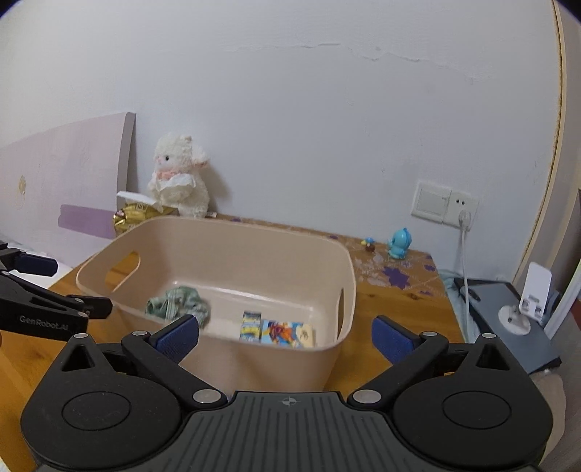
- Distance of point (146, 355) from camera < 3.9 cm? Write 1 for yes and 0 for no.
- 0
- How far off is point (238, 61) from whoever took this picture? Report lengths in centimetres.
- That's 52.3 cm.
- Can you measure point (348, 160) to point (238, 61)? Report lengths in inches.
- That's roughly 14.3 in.
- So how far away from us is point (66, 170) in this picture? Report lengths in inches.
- It's 26.6 in away.
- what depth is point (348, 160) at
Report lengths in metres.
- Approximately 0.591 m.
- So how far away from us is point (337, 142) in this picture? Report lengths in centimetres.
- Looks like 57.6 cm.
